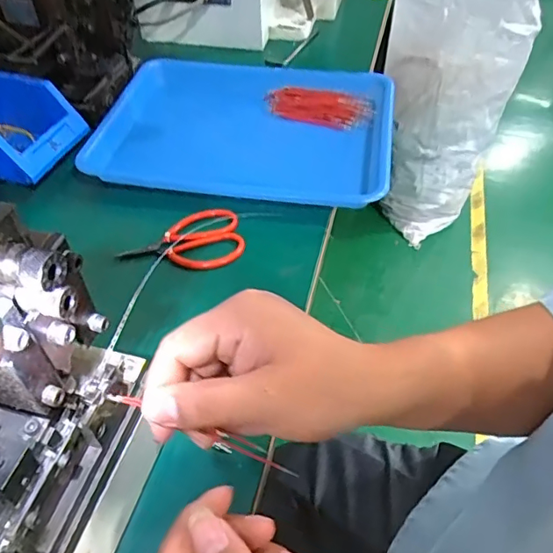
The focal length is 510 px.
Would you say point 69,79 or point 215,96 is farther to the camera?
point 215,96

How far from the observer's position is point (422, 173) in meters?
1.37

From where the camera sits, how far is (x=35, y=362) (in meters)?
0.21

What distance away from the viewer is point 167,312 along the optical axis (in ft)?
1.46

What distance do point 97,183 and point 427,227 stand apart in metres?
1.14

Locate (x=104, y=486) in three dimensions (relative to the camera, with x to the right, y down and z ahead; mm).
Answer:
(-96, 118, 287)

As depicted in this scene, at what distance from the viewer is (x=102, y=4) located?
0.59 meters

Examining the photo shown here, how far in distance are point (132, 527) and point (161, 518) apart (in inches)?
0.79

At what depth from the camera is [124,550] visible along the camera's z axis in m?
0.32

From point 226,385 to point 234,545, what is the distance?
0.222 ft

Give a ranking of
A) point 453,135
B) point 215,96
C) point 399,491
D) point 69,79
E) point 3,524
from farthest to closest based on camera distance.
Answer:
1. point 453,135
2. point 215,96
3. point 69,79
4. point 399,491
5. point 3,524

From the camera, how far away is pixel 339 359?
0.841 feet

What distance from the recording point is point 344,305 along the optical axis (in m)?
1.28

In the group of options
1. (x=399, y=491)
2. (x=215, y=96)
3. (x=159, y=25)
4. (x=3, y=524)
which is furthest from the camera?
(x=159, y=25)

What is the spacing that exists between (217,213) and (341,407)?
293 mm

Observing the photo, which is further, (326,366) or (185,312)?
(185,312)

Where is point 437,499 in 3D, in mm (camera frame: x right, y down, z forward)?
(145, 201, 461)

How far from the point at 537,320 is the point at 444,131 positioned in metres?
1.00

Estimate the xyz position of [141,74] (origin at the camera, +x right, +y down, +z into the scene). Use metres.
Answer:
(-0.168, -0.252, 0.637)

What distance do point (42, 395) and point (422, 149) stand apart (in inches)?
48.24

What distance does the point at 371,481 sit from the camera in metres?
0.51

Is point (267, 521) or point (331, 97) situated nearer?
point (267, 521)

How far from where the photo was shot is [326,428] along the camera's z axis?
0.25 meters
